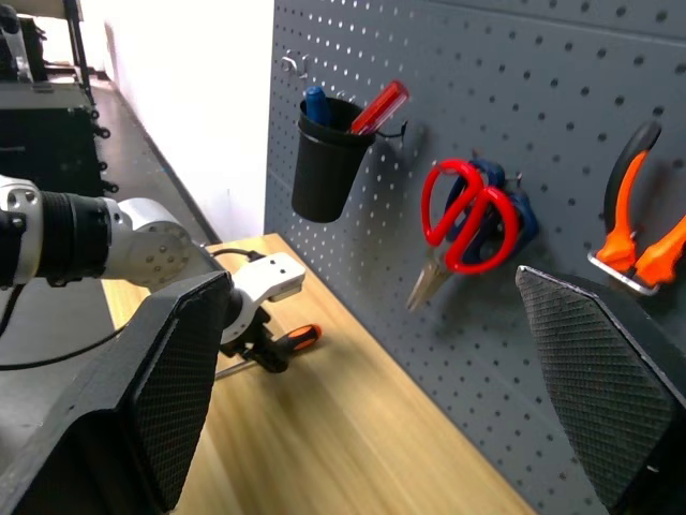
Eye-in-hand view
Depth comparison between pixel [174, 418] and pixel [576, 56]: which is farther?
a. pixel [174, 418]
b. pixel [576, 56]
b
Who is nearer to the camera, pixel [585, 131] or pixel [470, 58]?
a. pixel [585, 131]
b. pixel [470, 58]
a
distance camera pixel [455, 229]
a. 0.794 m
b. 0.362 m
b
